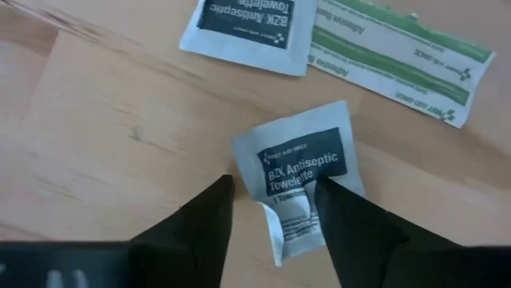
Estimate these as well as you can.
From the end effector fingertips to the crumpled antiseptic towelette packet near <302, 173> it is 1.2 centimetres.
